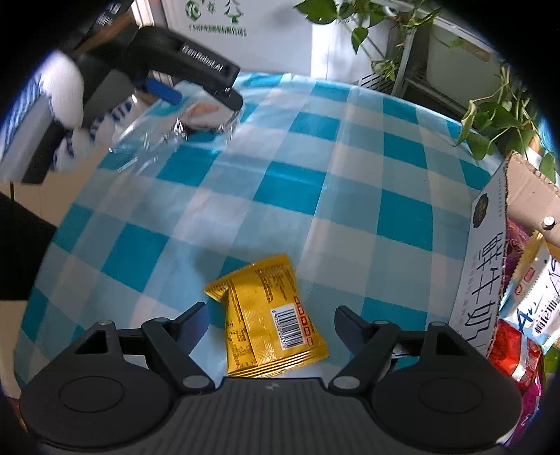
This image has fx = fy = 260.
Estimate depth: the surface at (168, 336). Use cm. 7.8 cm.
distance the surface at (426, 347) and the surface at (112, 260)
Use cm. 24.2 cm.
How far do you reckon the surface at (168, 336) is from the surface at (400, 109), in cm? 41.1 cm.
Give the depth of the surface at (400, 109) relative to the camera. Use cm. 32.8 cm.
